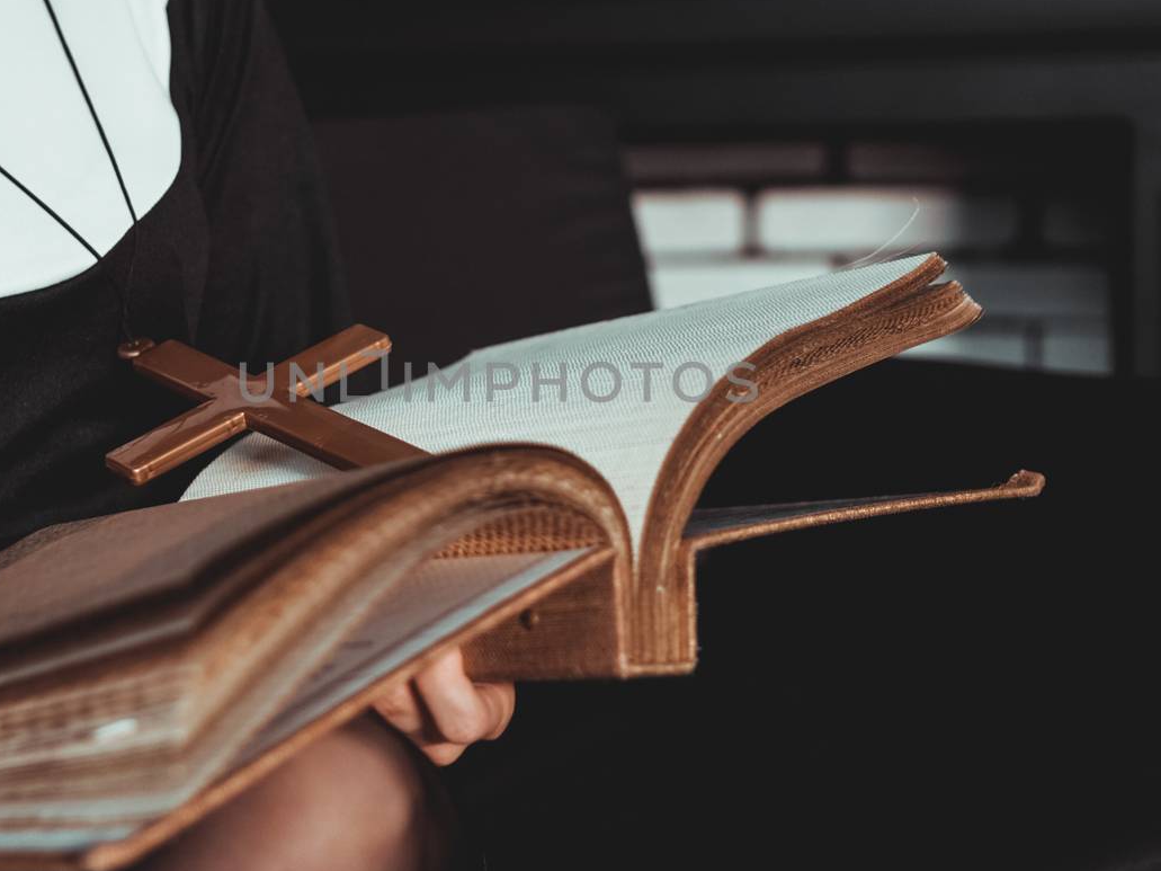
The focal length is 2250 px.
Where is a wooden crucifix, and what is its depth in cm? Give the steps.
Location: (256, 406)
Opposite edges: (107, 455), (421, 449)
Span in the image = sqrt((421 - 107)^2 + (455 - 449)^2) = 314 px
Real span ≈ 11.4 cm
Distance = focal length * real span / span in the image = 2250 * 11.4 / 314 = 81.7 cm
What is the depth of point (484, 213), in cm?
135.2
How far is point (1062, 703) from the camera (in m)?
1.012
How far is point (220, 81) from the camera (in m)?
1.069
